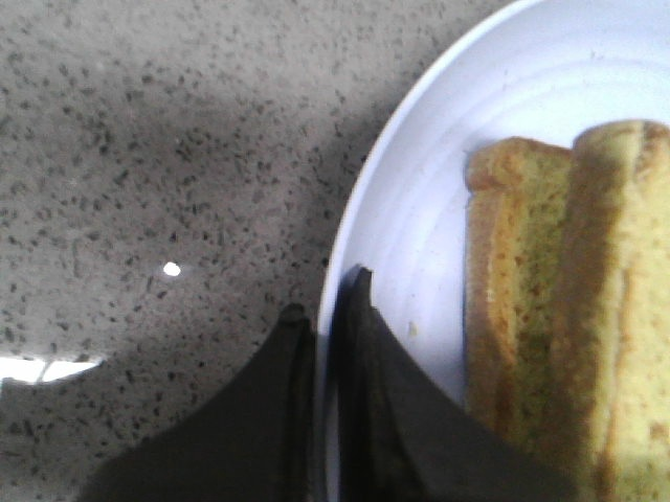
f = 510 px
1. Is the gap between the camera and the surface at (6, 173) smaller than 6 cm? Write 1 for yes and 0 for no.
0
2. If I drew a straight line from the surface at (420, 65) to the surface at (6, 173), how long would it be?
I'd say 11.6 cm.
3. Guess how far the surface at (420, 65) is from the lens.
Roughly 15.6 cm.
